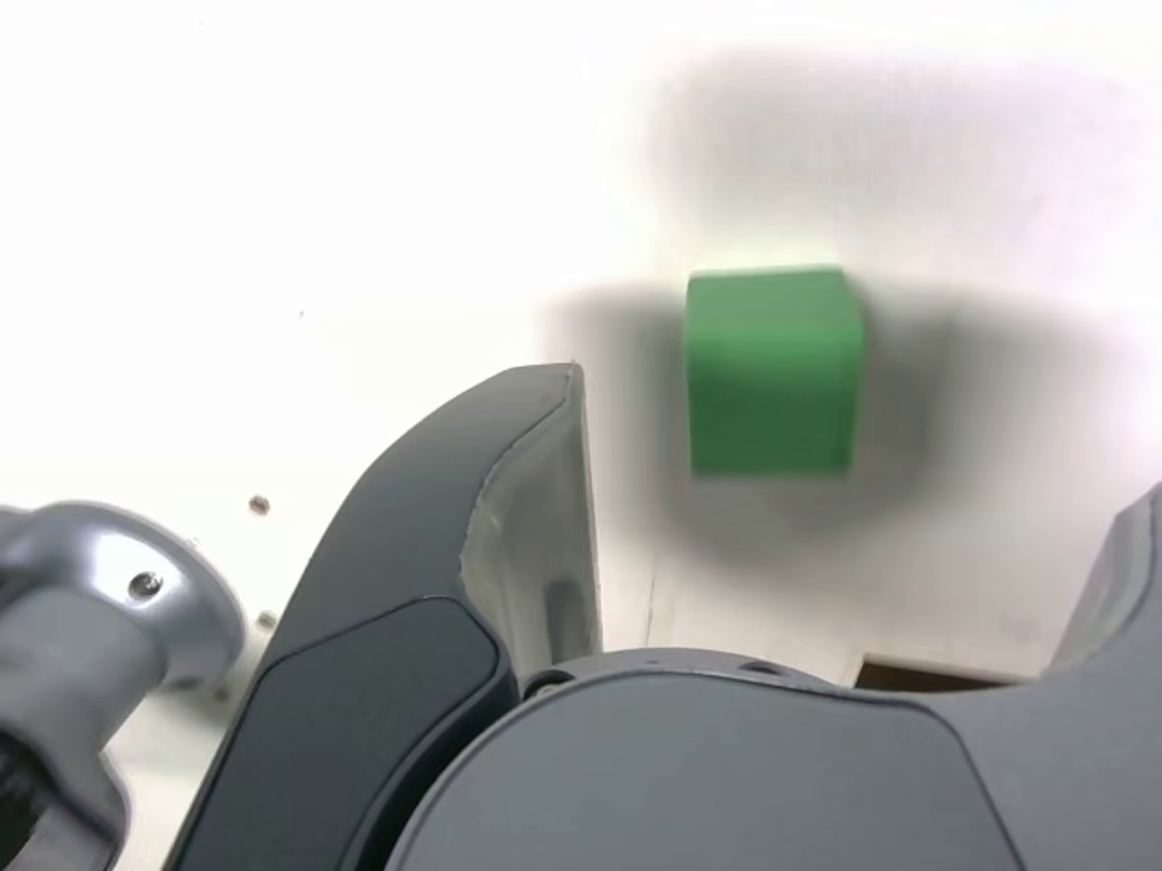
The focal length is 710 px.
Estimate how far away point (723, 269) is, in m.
0.19
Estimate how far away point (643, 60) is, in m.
0.17
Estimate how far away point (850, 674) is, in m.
0.26
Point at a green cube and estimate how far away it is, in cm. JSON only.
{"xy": [772, 336], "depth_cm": 15.8}
